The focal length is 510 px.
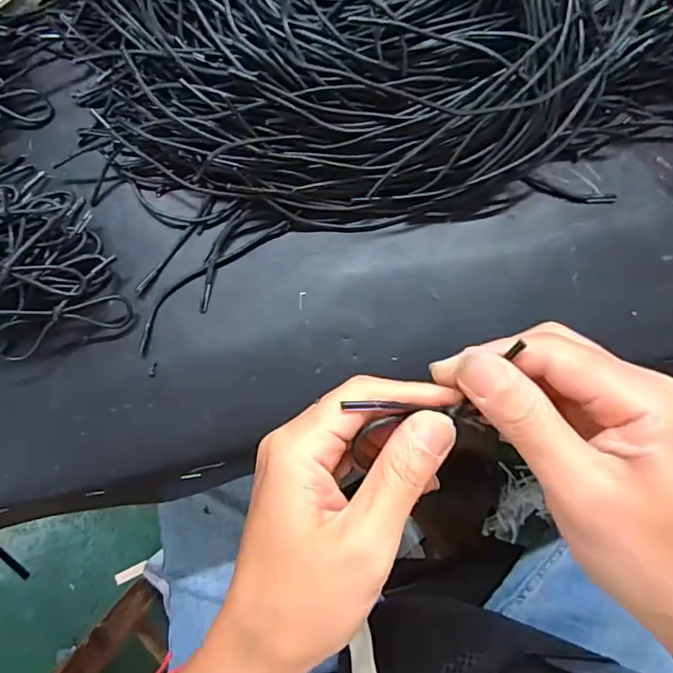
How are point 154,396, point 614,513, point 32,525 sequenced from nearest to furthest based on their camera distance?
point 614,513 → point 154,396 → point 32,525

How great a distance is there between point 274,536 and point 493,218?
0.202m

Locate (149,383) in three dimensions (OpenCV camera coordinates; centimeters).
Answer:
(-10.3, 2.5, 27.2)

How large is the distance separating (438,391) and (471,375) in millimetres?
16

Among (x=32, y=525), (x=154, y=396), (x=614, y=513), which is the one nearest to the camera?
(x=614, y=513)

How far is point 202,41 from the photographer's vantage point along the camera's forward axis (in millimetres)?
256

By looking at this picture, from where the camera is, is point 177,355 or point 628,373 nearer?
point 628,373

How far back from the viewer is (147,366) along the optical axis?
0.270 metres

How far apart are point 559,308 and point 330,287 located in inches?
4.73

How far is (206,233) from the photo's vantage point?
28.5cm

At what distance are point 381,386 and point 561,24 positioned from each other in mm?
193

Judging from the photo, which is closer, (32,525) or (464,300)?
(464,300)

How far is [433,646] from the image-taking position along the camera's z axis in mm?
340

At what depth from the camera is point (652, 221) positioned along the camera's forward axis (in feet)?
0.965

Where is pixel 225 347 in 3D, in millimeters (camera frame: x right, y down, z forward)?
(-62, 5, 276)

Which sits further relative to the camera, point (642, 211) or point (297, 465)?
point (642, 211)

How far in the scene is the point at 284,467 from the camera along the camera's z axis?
0.632 feet

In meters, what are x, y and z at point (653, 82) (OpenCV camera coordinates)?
(0.170, -0.140, 0.296)

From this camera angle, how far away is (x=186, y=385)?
10.74 inches

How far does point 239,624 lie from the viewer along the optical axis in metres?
0.188

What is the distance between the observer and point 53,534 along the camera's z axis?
920mm

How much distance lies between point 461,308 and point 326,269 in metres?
0.075

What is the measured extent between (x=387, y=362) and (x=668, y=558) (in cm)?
13.6
